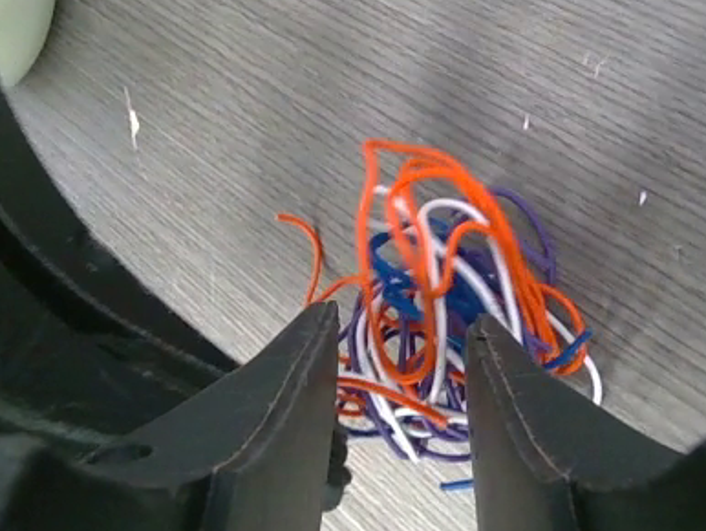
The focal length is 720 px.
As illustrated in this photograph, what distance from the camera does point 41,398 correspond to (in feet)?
0.372

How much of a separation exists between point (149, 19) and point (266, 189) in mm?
82

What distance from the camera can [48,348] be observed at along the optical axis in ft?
0.388

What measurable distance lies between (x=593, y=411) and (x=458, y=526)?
2.2cm

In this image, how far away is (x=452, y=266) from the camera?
158mm

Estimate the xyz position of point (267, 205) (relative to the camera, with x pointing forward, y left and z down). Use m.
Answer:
(0.241, 0.028, -0.020)

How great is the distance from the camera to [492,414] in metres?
0.089

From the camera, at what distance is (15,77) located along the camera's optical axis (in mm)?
309

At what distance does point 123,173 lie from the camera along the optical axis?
0.291 meters

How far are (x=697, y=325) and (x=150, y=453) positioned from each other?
0.127 m

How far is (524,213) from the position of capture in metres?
0.180

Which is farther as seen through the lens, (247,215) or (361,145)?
(247,215)

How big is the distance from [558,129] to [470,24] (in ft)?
0.119

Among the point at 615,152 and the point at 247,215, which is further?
the point at 247,215

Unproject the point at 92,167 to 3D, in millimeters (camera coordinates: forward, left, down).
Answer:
(305, 108, -41)

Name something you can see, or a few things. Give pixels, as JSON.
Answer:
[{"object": "cables", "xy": [447, 284]}]

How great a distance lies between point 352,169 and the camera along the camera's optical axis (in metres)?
0.215
